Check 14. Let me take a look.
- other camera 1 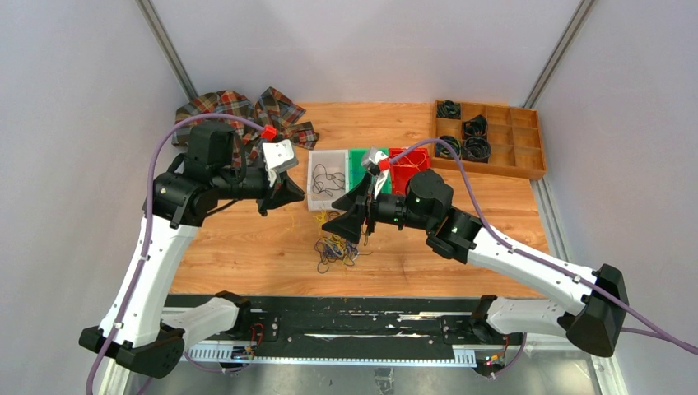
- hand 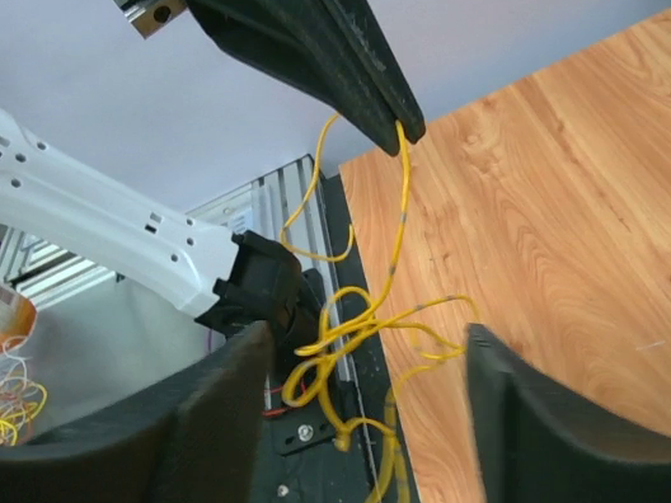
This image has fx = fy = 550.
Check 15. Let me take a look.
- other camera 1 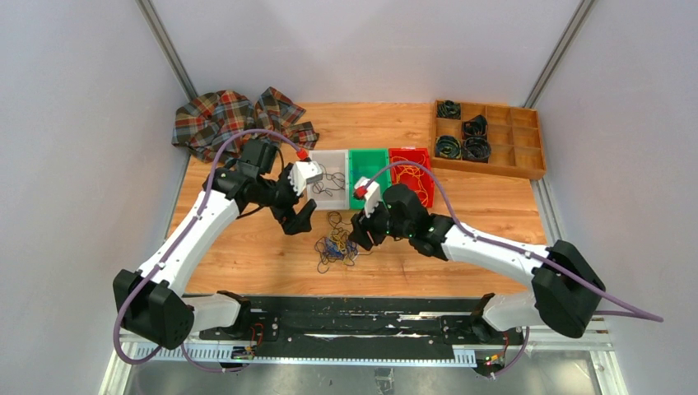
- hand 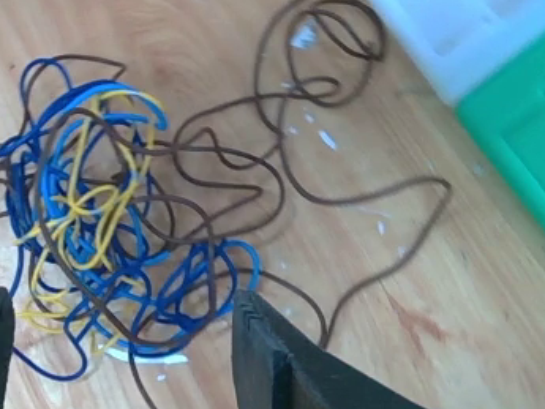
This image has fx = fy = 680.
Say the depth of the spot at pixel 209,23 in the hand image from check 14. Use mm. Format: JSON {"result_mm": 182}
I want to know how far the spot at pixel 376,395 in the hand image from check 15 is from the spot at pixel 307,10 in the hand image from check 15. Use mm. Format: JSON {"result_mm": 206}
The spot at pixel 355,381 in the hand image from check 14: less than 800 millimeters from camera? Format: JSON {"result": true}
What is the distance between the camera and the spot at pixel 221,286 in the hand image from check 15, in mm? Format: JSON {"result_mm": 255}
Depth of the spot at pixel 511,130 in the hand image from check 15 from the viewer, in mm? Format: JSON {"result_mm": 227}
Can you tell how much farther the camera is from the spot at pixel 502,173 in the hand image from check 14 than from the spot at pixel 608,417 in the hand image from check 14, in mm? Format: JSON {"result_mm": 503}
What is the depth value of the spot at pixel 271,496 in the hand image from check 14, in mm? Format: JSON {"result_mm": 472}
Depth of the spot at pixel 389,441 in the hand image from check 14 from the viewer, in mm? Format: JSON {"result_mm": 462}
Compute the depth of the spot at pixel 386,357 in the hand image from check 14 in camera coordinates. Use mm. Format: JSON {"result_mm": 510}
